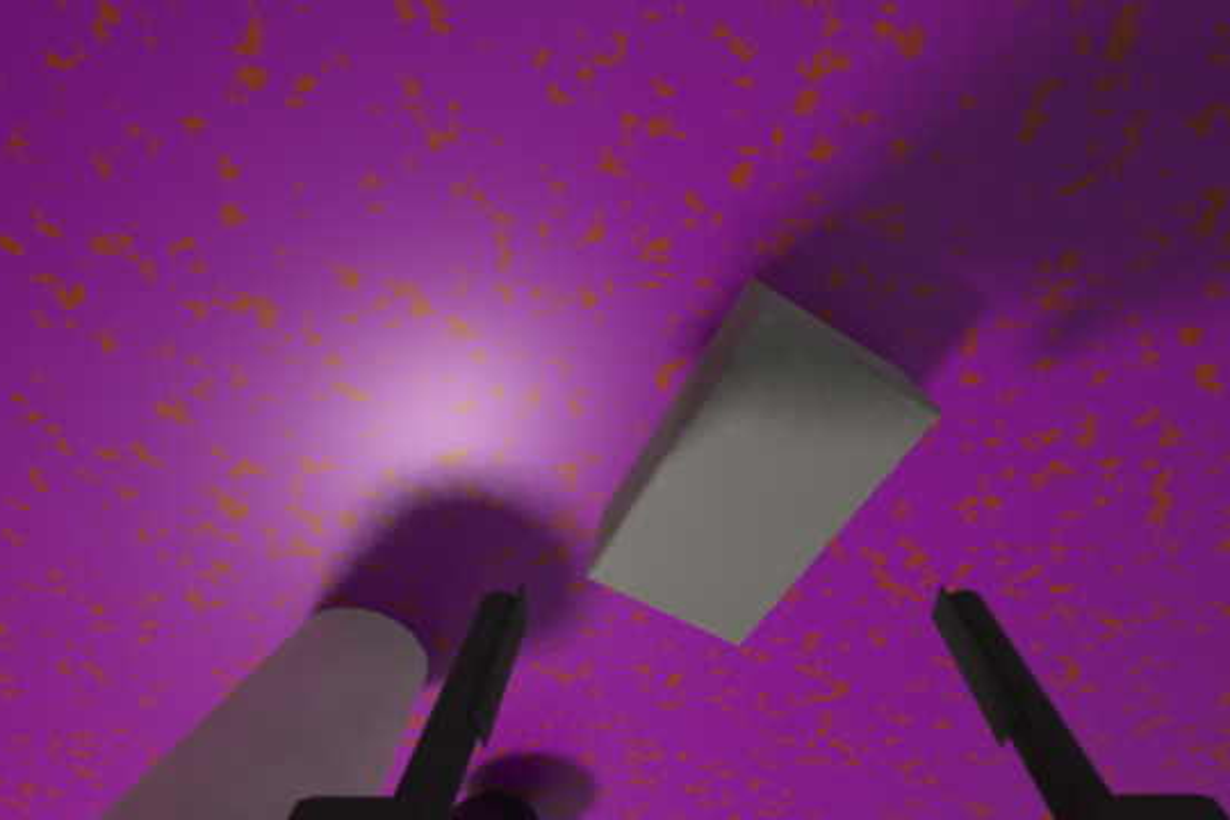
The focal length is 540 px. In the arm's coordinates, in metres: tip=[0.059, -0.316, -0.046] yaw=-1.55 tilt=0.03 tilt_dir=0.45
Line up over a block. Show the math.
Block: pixel (755, 465)
Where the gripper would land: (723, 510)
Error right in the picture ≈ 0.008 m
Error up in the picture ≈ 0.015 m
Picture right, in the arm's axes = (cos(yaw), sin(yaw)) = (cos(-1.55), sin(-1.55)) = (0.021, -1.000)
Picture up, in the arm's axes = (-sin(yaw), cos(yaw)) = (1.000, 0.021)
Move = error right × picture right + error up × picture up = 0.008 × (0.021, -1.000) + 0.015 × (1.000, 0.021) = (0.015, -0.008) m
New position = tip + move = (0.059, -0.316) + (0.015, -0.008) = (0.074, -0.324) m
Length of the move = √(0.015² + (-0.008)²) = 0.017 m
Already lined up (within 0.02 m)? 0.017 < 0.02, so yes
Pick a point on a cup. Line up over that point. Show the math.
Cup: pixel (292, 727)
Where the gripper would land: (723, 510)
Error right in the picture ≈ -0.137 m
Error up in the picture ≈ -0.071 m
Picture right, in the arm's axes = (cos(yaw), sin(yaw)) = (cos(-1.55), sin(-1.55)) = (0.021, -1.000)
Picture up, in the arm's axes = (-sin(yaw), cos(yaw)) = (1.000, 0.021)
Move = error right × picture right + error up × picture up = -0.137 × (0.021, -1.000) + (-0.071) × (1.000, 0.021) = (-0.074, 0.136) m
New position = tip + move = (0.059, -0.316) + (-0.074, 0.136) = (-0.015, -0.180) m
Length of the move = √((-0.074)² + 0.136²) = 0.155 m
Already lined up (within 0.02 m)? 0.155 ≥ 0.02, so no
